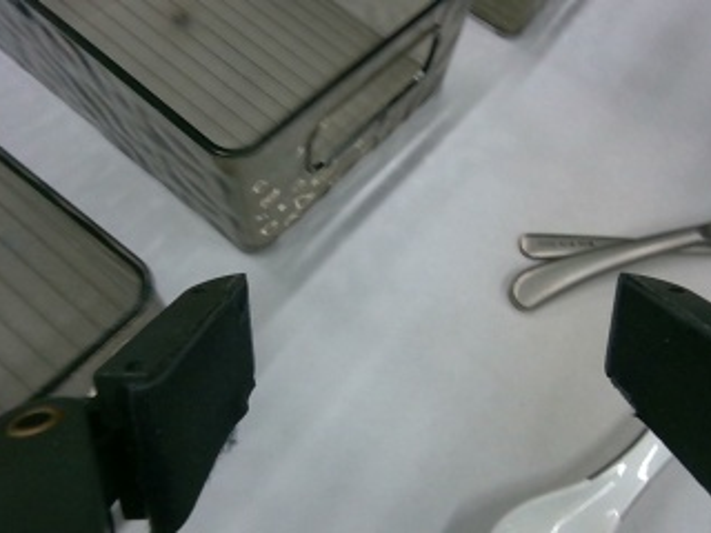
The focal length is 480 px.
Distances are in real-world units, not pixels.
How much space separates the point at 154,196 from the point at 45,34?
0.234ft

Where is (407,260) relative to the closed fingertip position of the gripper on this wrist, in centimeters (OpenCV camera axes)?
(0.6, -1.0, 11.4)

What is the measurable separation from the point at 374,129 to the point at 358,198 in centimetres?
3.4

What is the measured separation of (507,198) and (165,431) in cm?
21.4

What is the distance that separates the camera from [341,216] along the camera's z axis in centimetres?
23.2

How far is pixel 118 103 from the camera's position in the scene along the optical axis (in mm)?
182

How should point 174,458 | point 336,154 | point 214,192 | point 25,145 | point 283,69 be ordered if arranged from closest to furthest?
1. point 174,458
2. point 214,192
3. point 336,154
4. point 25,145
5. point 283,69

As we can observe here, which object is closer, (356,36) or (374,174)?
(374,174)

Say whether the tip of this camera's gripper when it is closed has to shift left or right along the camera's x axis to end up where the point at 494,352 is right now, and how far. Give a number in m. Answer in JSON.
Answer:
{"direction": "right", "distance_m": 0.044}

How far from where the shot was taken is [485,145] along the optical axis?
257 millimetres

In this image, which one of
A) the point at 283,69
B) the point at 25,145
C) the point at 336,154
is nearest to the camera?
the point at 336,154

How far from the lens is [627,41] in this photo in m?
0.302

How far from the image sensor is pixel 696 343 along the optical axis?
72 mm

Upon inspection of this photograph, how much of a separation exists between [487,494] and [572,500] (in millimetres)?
36

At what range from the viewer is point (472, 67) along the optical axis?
278mm

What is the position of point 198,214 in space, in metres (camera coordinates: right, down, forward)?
(-0.070, -0.024, 0.225)

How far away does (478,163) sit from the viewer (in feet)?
0.828

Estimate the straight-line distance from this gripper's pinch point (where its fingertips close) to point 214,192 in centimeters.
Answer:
10.3

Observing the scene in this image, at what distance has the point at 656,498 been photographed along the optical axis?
0.194m

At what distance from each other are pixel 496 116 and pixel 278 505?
0.221 meters

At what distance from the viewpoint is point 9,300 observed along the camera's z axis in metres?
0.201

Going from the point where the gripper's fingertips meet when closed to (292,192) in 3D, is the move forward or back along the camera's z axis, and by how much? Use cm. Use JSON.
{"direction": "forward", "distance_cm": 8.5}

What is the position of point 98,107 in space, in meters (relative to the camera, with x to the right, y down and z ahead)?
(-0.105, -0.066, 0.207)

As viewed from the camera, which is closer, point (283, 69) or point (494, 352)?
point (494, 352)

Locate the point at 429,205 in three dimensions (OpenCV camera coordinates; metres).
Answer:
(0.037, -0.031, 0.239)

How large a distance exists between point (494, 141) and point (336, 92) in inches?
4.88

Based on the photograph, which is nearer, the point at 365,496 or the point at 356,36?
the point at 365,496
